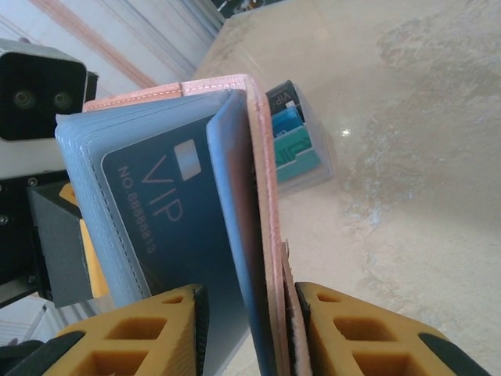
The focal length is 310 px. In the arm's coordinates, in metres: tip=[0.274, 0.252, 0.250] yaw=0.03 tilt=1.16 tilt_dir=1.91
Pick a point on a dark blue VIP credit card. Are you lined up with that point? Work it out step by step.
Dark blue VIP credit card: pixel (168, 211)
Spot straight below the gripper: (414, 360)
Gap right in the picture ≈ -0.009 m
Gap up in the picture ≈ 0.019 m
Picture right, in the arm's axes = (cos(yaw), sin(yaw)) = (cos(0.03), sin(0.03)) = (1.000, 0.030)
Picture up, in the arm's axes = (-sin(yaw), cos(yaw)) = (-0.030, 1.000)
Move = gap right · picture right + gap up · picture up = -0.009 · (1.000, 0.030) + 0.019 · (-0.030, 1.000) = (-0.010, 0.019) m
New position = tip + move = (0.274, 0.252) + (-0.010, 0.019) = (0.264, 0.271) m
Distance to move = √((-0.010)² + 0.019²) = 0.021 m
Lined up (within 0.02 m)? 0.021 ≥ 0.02, so no
